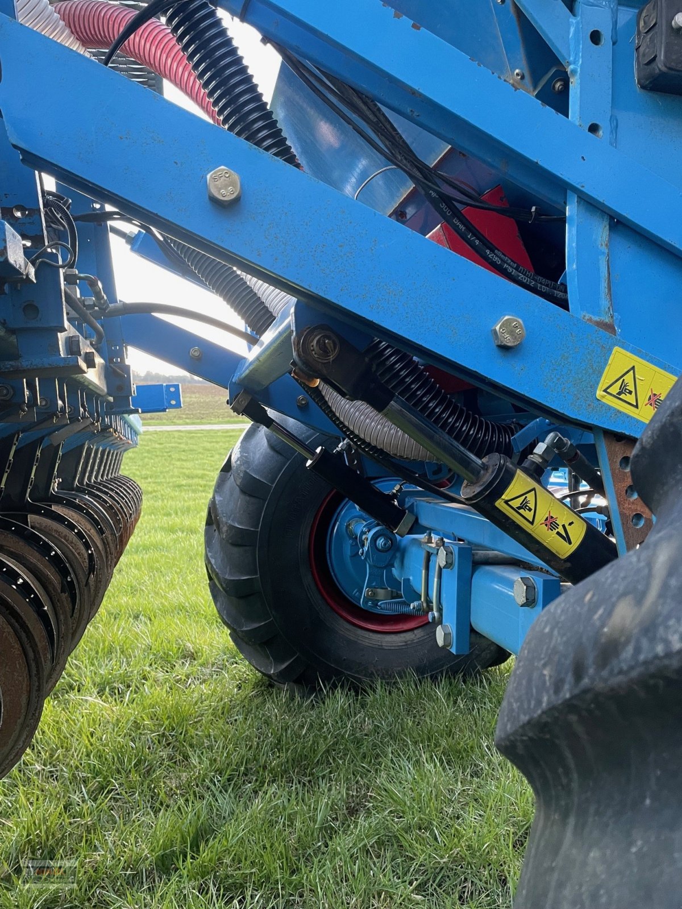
Input: How far away does the hydraulic hose at (175, 311) sit from the point where this was shot? Give it in m. Leave out the unit.
Output: 3.53
Input: Give me the range from the camera to the red wheel rim. Give it in m. Leave out the unit.
Output: 3.51
Input: From the viewpoint of this shot, is the rusty metal disc at (75, 559) under 6 meters away?
Output: yes
Input: Distance of the tractor tire at (300, 579) from the lens? Give it in m. Leave out the unit.
Output: 3.37
Input: Checking: how far is pixel (602, 634) from my camera right now? Give it in m. Leave out the unit.
Output: 1.61
